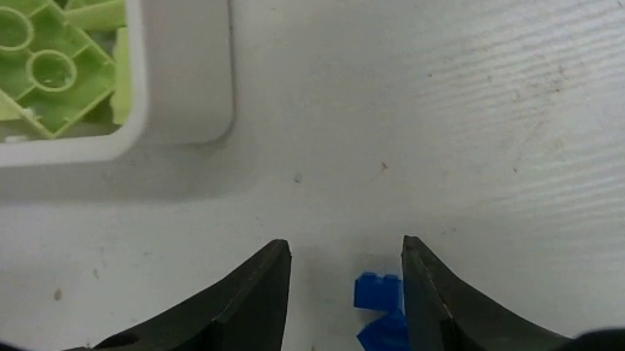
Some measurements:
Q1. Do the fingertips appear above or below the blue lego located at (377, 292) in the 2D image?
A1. above

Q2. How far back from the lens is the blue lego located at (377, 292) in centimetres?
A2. 16.6

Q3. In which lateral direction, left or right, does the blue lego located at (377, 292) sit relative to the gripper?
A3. right

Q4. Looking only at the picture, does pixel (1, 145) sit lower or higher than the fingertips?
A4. higher

